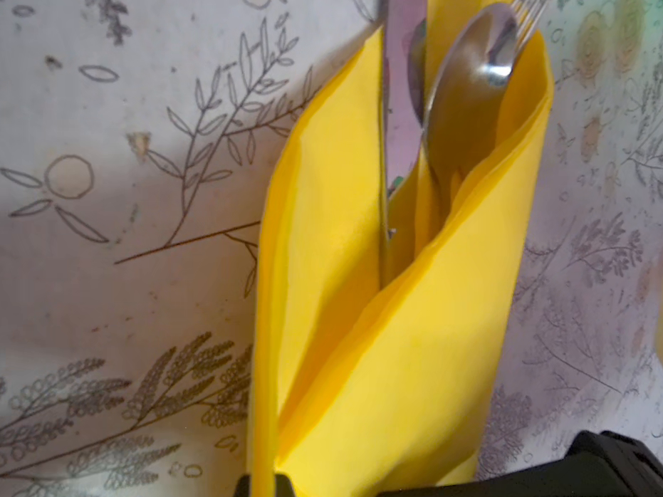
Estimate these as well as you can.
Could you estimate how far point (x=560, y=496) is from the camera? Answer in inches. Just the number.
6.5
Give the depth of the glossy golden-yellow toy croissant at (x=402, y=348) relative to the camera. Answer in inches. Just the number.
Not in view.
Is a spoon bowl visible?
Yes.
